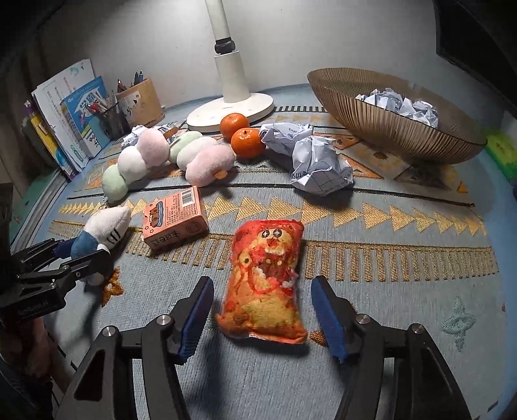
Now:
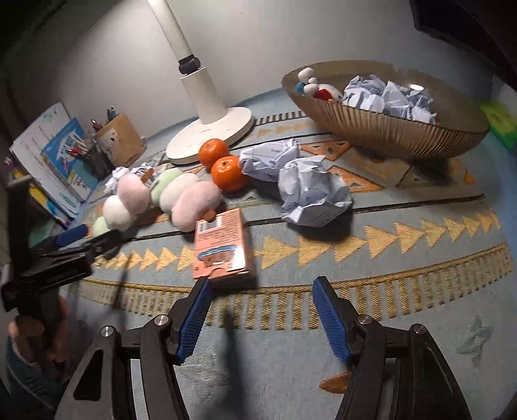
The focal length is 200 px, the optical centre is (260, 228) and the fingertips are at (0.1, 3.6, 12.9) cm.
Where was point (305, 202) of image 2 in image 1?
[313, 171]
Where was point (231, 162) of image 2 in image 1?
[251, 132]
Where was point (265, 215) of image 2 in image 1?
[275, 181]
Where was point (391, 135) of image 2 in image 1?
[395, 130]
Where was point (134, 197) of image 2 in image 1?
[154, 149]
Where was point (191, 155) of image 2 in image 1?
[212, 125]
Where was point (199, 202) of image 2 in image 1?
[214, 161]
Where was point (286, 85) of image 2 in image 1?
[310, 78]
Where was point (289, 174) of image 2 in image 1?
[303, 146]
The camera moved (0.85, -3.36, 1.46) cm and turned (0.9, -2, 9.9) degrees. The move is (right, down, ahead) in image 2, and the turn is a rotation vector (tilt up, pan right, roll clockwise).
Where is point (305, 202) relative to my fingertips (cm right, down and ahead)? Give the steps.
Same point in image 1: (313, 171)
Lens distortion: too large to triangulate
Estimated depth ≈ 14.3 cm
Right of the camera = (x - centre x) · depth / focal length = (305 - 260) · 14.3 / 200 = 3.2 cm
Down from the camera = (y - centre y) · depth / focal length = (202 - 228) · 14.3 / 200 = -1.9 cm
Offset = (right, down, depth) - fingertips = (3.2, -1.9, 14.3) - (0.1, 3.6, 12.9) = (3.1, -5.5, 1.4) cm
Is that point where the fingertips would close? no
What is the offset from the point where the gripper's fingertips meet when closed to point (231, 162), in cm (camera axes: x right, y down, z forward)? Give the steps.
Same point in image 1: (251, 132)
Lens distortion: too large to triangulate
Estimated depth ≈ 18.4 cm
Right of the camera ≈ -2.8 cm
Down from the camera ≈ -6.5 cm
Offset = (right, down, depth) - fingertips = (-2.8, -6.5, 18.4) - (0.1, 3.6, 12.9) = (-2.9, -10.1, 5.5) cm
Is that point where the fingertips would close? no
